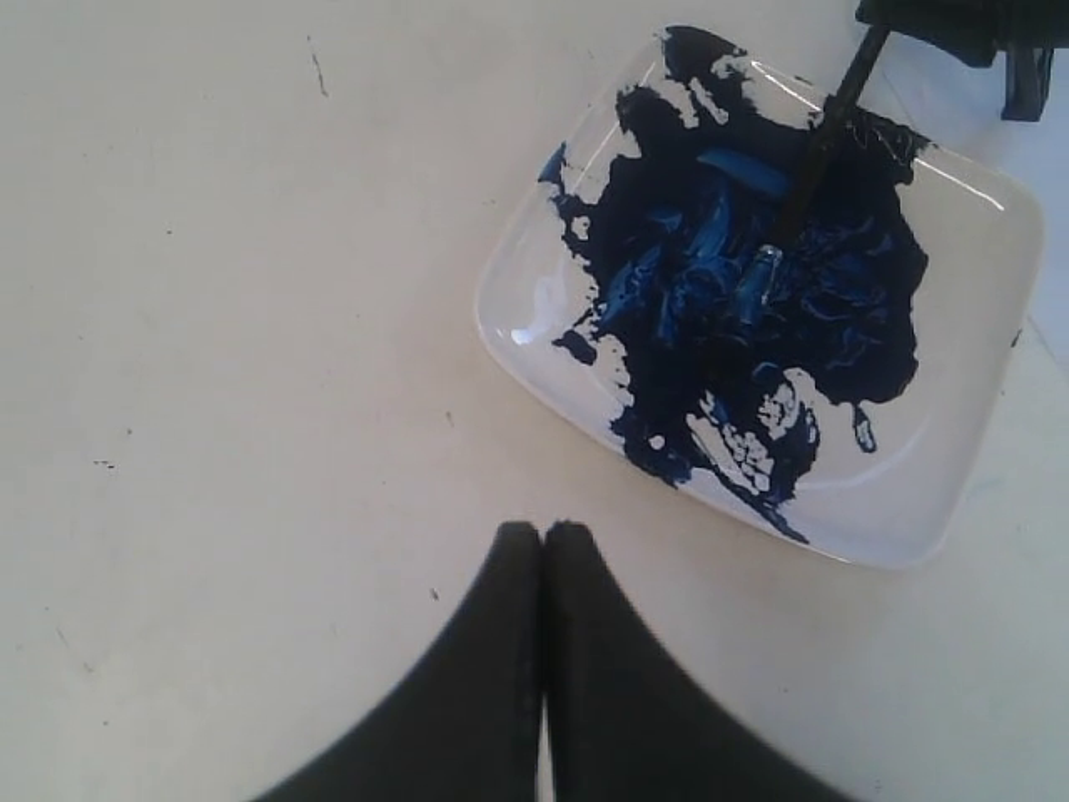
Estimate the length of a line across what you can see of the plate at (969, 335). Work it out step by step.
Physical span ≈ 24.4 cm
Edges: (538, 185), (993, 403)
Apparent span = √((993 - 538)² + (403 - 185)²) = 505 px
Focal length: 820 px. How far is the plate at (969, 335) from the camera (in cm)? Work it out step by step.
Distance from the camera = focal length · physical span / apparent span = 820 · 24.4 / 505 = 39.6 cm
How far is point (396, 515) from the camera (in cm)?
35.3
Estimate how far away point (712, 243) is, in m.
0.419
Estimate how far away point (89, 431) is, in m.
0.356
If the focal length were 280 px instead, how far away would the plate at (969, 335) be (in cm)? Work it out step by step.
Distance from the camera = focal length · physical span / apparent span = 280 · 24.4 / 505 = 13.5 cm
